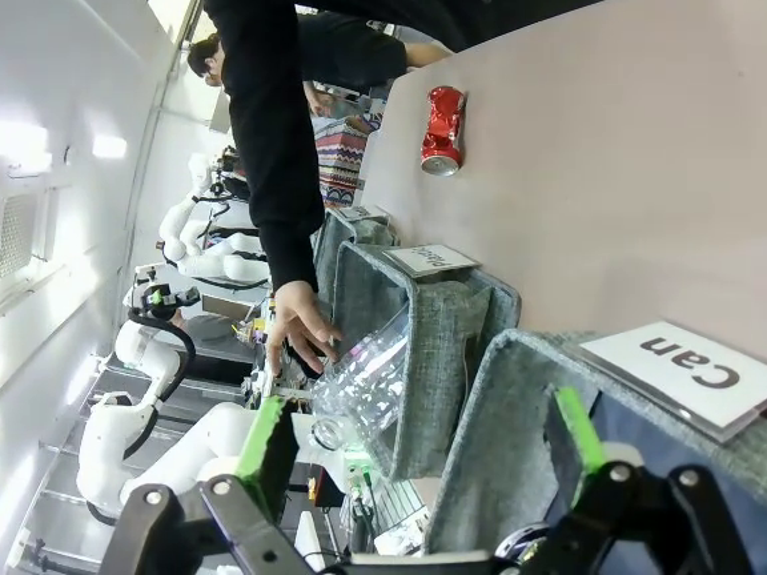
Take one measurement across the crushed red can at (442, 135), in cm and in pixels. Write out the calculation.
True span ~ 12.5 cm
Edges: (440, 175), (445, 87)
Apparent span = sqrt((445 - 440)**2 + (175 - 87)**2) = 88 px
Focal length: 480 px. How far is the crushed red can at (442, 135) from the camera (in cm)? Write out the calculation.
Depth = focal length * true span / apparent span = 480 * 12.5 / 88 = 68.2 cm
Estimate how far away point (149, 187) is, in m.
4.950
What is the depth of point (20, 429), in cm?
265.0
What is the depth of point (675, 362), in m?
0.230
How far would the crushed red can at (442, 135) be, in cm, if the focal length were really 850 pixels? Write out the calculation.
Depth = focal length * true span / apparent span = 850 * 12.5 / 88 = 120.7 cm
